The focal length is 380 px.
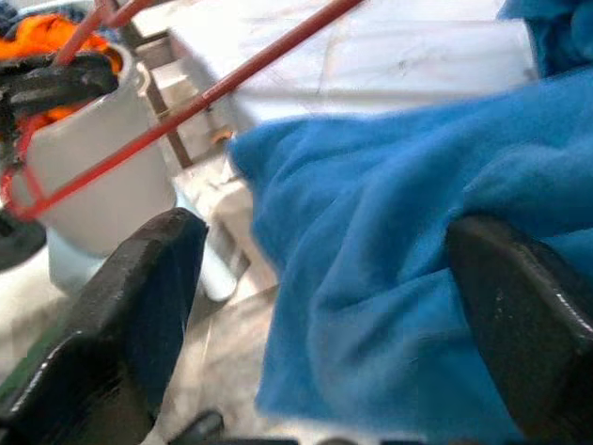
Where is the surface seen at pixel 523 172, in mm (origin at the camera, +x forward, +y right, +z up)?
(84, 50, 11)

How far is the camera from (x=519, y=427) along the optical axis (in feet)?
0.235

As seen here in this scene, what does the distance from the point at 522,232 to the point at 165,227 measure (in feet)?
0.251

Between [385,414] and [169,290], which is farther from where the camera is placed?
[385,414]

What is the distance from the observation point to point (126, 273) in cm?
6.6

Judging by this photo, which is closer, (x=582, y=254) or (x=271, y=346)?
(x=582, y=254)

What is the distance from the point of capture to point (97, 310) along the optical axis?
0.059 metres

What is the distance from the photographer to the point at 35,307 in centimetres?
106.3

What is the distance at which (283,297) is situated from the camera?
15.1 cm

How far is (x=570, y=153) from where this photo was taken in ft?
0.266

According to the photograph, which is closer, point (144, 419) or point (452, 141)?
point (144, 419)

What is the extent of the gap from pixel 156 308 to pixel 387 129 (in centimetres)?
11.2

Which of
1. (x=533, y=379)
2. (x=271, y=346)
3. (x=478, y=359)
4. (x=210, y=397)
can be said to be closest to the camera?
(x=533, y=379)

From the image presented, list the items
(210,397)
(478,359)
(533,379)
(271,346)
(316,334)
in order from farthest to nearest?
(210,397) > (271,346) > (316,334) > (478,359) > (533,379)

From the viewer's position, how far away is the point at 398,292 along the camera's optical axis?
98 millimetres

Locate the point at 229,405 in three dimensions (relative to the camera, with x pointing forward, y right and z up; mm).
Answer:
(823, -144, -392)

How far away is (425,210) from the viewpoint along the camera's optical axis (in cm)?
10.2

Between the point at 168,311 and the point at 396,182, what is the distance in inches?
2.51

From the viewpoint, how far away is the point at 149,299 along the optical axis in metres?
0.067

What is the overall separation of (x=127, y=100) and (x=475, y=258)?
0.668 m

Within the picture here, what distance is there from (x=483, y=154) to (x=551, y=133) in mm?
16

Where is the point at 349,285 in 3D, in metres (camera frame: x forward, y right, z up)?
(0.108, 0.015, -0.018)

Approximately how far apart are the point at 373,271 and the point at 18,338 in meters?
1.206
